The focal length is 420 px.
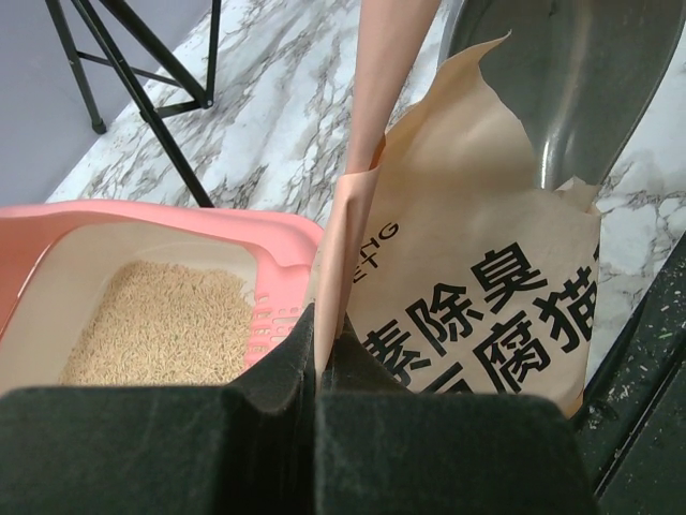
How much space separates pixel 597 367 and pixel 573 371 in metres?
0.15

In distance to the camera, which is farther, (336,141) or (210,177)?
(210,177)

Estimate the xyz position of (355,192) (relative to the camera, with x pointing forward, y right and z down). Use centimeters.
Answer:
(9.4, 0.2, -1.6)

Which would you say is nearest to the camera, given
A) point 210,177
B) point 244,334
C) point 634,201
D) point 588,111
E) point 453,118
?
point 453,118

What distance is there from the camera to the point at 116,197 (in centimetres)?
56.7

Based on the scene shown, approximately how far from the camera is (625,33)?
0.469 feet

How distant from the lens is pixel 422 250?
0.15 meters

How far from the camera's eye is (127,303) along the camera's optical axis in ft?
1.53

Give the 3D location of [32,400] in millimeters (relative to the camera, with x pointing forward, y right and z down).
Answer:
(34, -25, 11)

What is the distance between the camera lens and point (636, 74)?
146 millimetres

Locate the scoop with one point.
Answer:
(579, 87)

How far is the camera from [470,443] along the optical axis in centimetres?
3.1

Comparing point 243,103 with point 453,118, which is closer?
point 453,118

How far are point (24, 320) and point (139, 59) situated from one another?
1.171ft

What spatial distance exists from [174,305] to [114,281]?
0.10 meters

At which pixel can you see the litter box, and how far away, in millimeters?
[162,218], 322 millimeters

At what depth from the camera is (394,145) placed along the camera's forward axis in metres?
0.13

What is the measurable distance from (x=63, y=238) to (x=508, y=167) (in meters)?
0.44

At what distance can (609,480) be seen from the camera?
265mm
